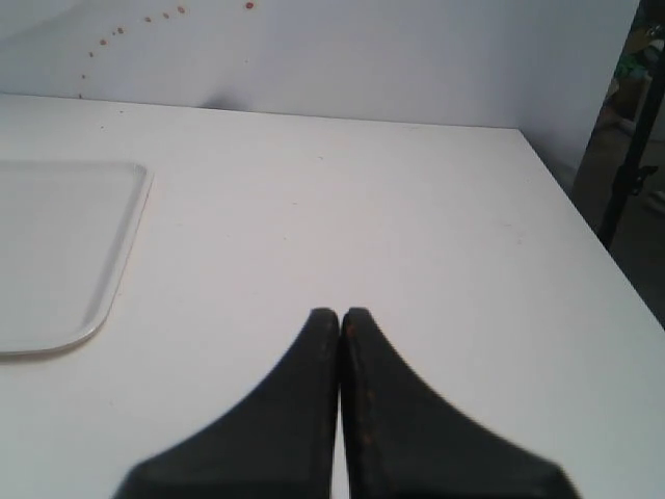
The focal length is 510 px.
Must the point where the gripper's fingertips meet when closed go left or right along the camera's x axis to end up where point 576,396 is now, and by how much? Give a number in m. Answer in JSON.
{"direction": "right", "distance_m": 0.144}

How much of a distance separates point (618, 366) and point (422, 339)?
0.410 ft

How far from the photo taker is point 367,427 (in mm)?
68

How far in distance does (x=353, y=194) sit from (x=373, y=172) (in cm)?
5.6

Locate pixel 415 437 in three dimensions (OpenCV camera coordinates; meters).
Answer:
(0.011, 0.026, 0.065)

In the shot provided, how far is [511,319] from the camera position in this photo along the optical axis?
362mm

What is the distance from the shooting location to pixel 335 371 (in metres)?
0.093

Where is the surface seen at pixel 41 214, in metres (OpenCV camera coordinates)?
(-0.249, -0.013, 0.443)

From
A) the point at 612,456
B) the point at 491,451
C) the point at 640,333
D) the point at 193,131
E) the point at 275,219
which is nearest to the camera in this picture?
the point at 491,451

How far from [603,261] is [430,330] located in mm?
187

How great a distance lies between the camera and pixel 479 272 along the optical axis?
40.7 centimetres

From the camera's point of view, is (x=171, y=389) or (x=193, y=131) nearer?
(x=171, y=389)

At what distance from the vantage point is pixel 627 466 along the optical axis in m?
0.270

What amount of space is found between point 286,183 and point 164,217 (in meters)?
0.126

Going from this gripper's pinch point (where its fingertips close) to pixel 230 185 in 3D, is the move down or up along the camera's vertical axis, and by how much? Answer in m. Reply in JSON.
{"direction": "up", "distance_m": 0.077}

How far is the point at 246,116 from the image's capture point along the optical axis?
0.664 meters

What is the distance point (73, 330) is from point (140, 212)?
0.145m

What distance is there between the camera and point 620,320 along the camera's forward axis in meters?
0.369

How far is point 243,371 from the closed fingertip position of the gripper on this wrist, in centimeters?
20.5

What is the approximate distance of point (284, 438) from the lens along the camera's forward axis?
0.065m

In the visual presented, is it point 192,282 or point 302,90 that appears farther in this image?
point 302,90

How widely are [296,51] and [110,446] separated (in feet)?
1.642

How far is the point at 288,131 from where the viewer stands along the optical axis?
63.1 centimetres

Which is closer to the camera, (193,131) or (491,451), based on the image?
(491,451)

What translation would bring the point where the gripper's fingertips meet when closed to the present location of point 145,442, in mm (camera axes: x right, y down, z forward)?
(-98, 77, 149)

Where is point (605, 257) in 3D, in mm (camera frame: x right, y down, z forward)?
(232, 24, 439)

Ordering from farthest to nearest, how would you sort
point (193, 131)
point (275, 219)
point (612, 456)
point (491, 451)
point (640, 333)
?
1. point (193, 131)
2. point (275, 219)
3. point (640, 333)
4. point (612, 456)
5. point (491, 451)
